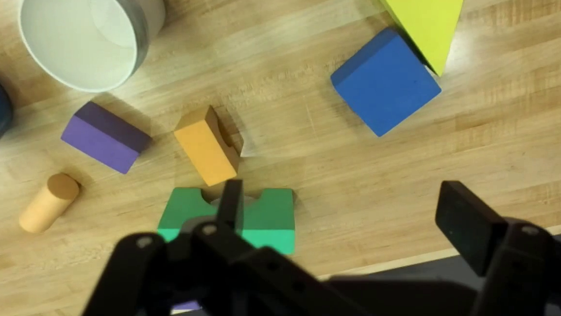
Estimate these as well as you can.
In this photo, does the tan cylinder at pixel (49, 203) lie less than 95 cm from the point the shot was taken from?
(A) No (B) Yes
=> (B) Yes
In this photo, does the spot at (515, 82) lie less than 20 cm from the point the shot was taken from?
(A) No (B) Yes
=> (A) No
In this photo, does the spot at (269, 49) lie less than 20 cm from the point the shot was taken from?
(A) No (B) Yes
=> (A) No
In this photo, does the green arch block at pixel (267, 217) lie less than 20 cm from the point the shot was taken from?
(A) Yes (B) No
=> (B) No
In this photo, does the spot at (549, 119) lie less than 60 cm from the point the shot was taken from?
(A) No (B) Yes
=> (B) Yes
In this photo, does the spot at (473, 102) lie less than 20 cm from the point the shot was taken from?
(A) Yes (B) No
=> (B) No
